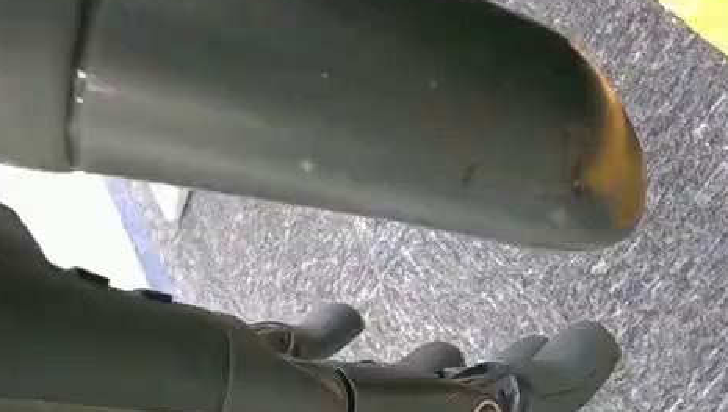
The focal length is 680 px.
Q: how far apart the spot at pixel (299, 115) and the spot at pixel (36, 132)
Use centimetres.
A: About 5.2 centimetres.
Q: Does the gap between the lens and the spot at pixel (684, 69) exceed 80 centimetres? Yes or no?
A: no
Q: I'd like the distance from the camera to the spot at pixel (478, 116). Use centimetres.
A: Maybe 14.2 centimetres.
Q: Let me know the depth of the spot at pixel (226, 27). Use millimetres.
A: About 132 millimetres.
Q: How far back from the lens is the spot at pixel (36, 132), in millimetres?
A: Looks like 141 millimetres.
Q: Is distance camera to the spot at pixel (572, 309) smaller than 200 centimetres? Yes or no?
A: yes
